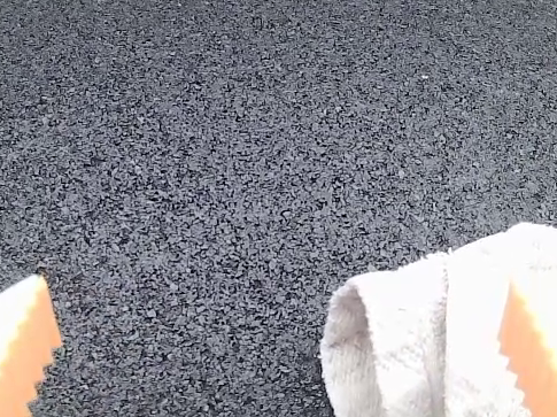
Prompt: Estimate the camera's range to the spot at x=307, y=35. In inches, please.
Response: approximately 9.7 inches

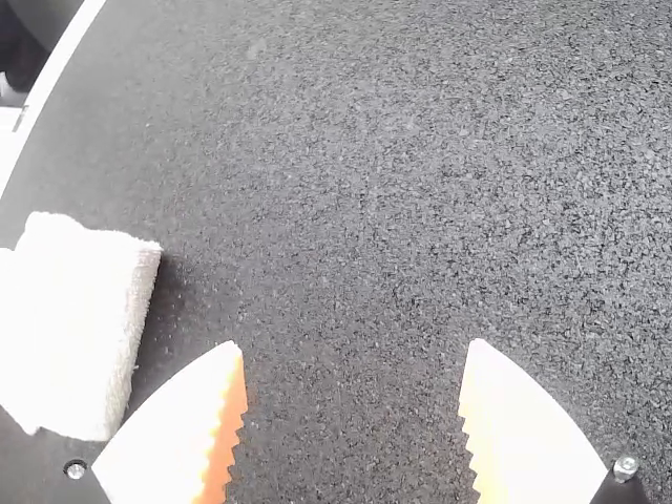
Prompt: Estimate the camera's range to the spot at x=49, y=232. In inches, please.
Response: approximately 13.2 inches

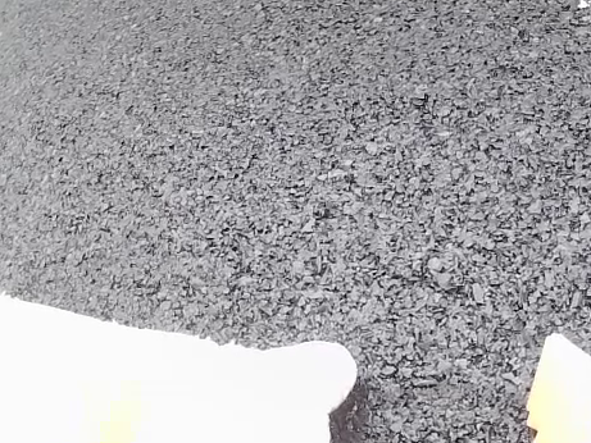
Prompt: Estimate the camera's range to the spot at x=103, y=28. In inches, please.
Response: approximately 8.1 inches

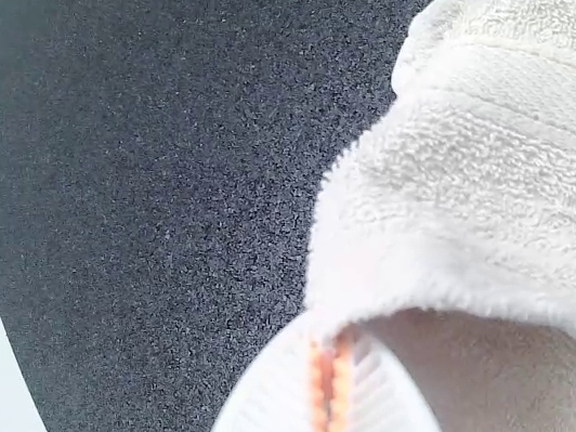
Prompt: Estimate the camera's range to the spot at x=212, y=134. In inches, please.
Response: approximately 10.9 inches

